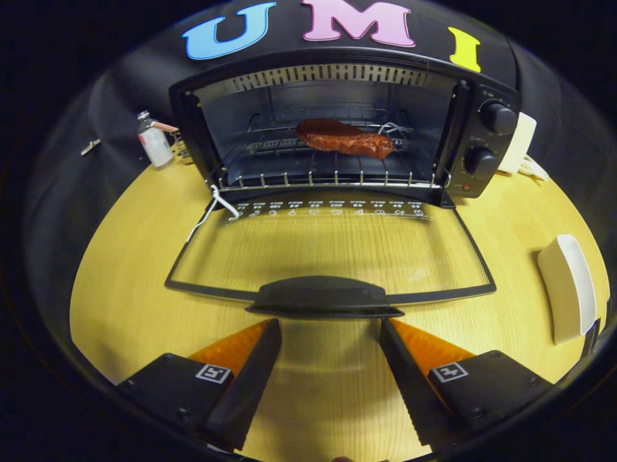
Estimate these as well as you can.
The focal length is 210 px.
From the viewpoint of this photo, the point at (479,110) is 0.101 m away.
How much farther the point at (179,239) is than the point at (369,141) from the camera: 0.056 m.
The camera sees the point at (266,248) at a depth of 0.197 m.
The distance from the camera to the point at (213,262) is 0.194 m.
